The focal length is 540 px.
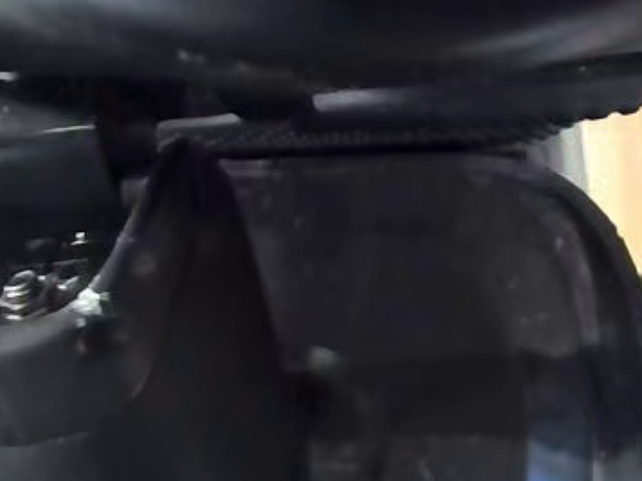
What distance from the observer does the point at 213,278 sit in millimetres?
74

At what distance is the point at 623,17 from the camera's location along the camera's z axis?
5.6cm

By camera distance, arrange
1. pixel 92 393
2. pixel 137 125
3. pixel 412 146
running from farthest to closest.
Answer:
pixel 412 146 > pixel 137 125 > pixel 92 393

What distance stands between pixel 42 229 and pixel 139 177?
15 mm

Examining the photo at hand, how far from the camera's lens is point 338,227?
101 mm

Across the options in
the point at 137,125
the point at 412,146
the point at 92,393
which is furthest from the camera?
the point at 412,146

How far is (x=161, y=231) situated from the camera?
2.65 inches

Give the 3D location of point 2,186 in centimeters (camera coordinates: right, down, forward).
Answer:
(-4.0, -0.7, 6.8)

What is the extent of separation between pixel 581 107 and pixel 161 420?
0.207 feet

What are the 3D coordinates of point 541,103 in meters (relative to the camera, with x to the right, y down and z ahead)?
(0.027, -0.017, 0.069)

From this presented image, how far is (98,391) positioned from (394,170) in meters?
0.07

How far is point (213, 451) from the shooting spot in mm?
69

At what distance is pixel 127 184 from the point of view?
7.2 cm

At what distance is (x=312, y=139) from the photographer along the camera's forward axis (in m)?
0.09

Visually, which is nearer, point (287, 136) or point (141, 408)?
point (141, 408)

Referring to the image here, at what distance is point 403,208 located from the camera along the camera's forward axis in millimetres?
103

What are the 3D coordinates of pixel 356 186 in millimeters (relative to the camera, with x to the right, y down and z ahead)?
(6, -10, 102)

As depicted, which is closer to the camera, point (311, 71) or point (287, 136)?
point (311, 71)

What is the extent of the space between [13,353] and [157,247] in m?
0.02

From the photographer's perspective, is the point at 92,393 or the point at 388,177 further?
the point at 388,177

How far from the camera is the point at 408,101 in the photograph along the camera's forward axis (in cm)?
6.6

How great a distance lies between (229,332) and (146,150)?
0.092 ft
